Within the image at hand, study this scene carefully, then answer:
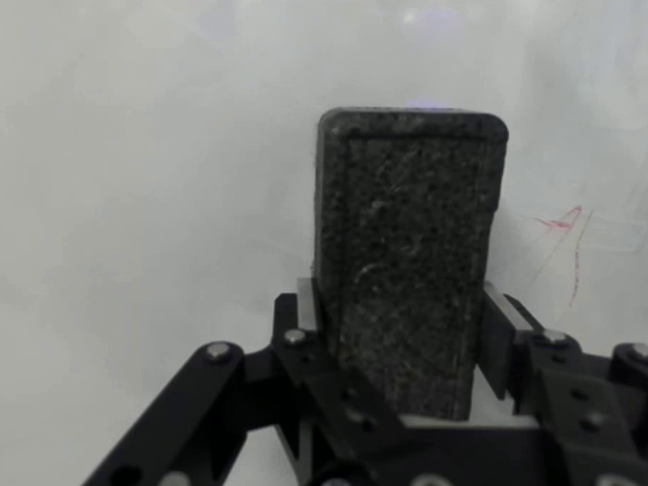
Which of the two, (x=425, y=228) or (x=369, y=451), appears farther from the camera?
(x=425, y=228)

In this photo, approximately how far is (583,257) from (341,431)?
7.30 inches

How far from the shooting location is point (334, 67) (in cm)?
17.9

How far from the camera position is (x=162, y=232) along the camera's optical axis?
174 mm

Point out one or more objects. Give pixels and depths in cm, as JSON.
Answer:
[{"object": "black block", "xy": [410, 255], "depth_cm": 14.2}]

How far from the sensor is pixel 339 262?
0.460ft

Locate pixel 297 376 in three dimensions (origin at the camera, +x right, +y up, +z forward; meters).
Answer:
(-0.006, -0.030, 0.110)

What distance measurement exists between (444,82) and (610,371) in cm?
11.7

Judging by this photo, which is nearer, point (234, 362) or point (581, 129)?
point (234, 362)

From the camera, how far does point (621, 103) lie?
0.726 feet

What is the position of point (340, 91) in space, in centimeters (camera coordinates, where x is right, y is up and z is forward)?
(0.6, 5.5, 18.1)

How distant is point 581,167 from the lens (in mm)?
220

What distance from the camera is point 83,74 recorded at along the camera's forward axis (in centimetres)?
15.6

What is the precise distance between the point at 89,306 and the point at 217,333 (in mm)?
48

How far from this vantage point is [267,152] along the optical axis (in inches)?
7.02

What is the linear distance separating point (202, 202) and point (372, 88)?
0.249 feet

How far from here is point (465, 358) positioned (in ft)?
0.504

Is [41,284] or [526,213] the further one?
[526,213]
